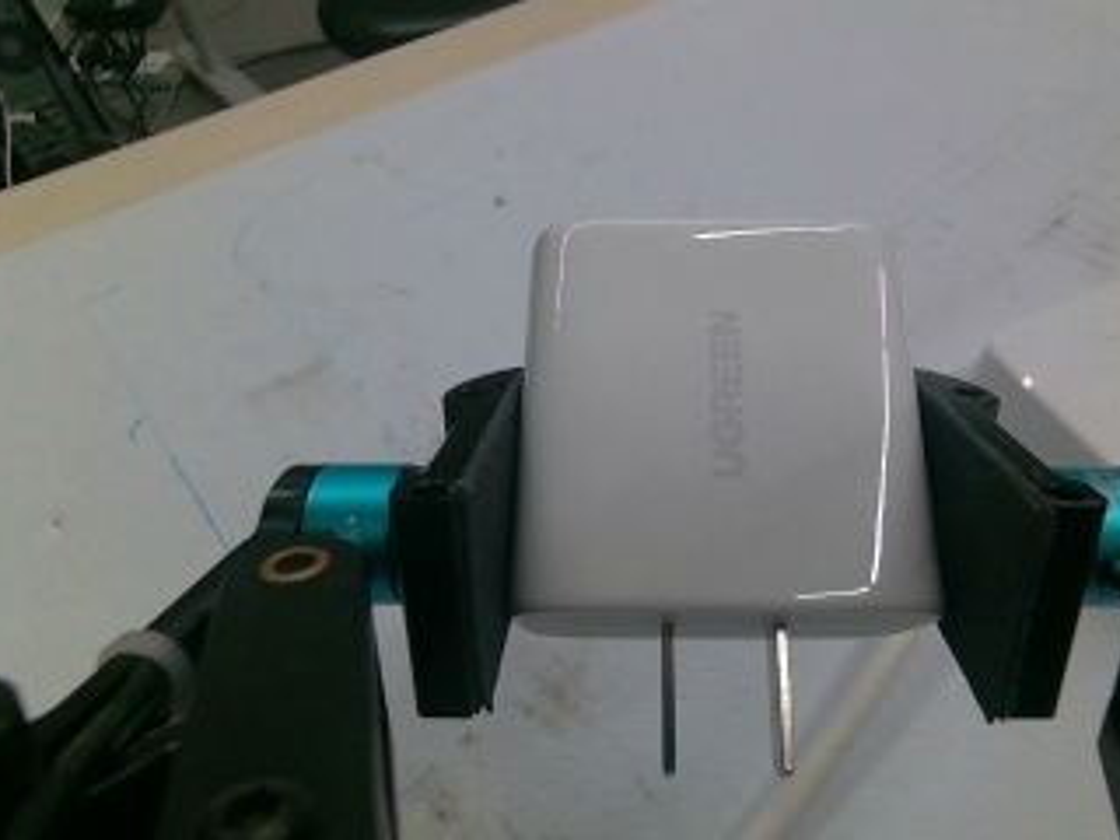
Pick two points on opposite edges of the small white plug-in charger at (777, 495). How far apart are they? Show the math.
Physical span ≈ 4.9 cm
Opposite edges: (524, 492), (926, 498)
Span in pixels = √((926 − 524)² + (498 − 492)²) = 402 px
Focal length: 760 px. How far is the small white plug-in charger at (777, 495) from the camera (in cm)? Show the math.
Depth = focal length × physical span / span in pixels = 760 × 4.9 / 402 = 9.3 cm
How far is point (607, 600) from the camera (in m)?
0.086
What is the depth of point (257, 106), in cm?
35.6
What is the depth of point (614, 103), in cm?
34.8
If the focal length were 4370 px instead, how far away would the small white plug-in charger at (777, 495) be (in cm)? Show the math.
Depth = focal length × physical span / span in pixels = 4370 × 4.9 / 402 = 53.3 cm
